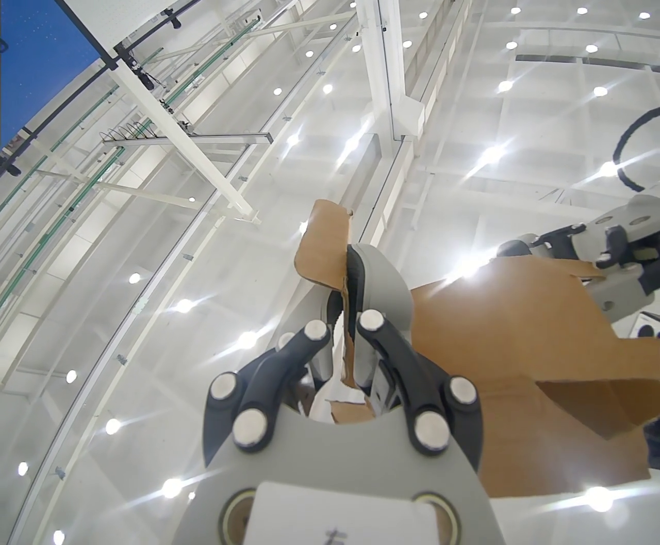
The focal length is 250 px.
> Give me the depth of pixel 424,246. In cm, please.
407.7 cm
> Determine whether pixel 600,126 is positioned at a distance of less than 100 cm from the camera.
No
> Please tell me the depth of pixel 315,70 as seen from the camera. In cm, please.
495.5 cm
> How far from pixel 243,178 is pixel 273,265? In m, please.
1.765 m
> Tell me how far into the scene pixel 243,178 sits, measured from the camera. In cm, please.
448.8 cm
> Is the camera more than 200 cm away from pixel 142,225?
Yes
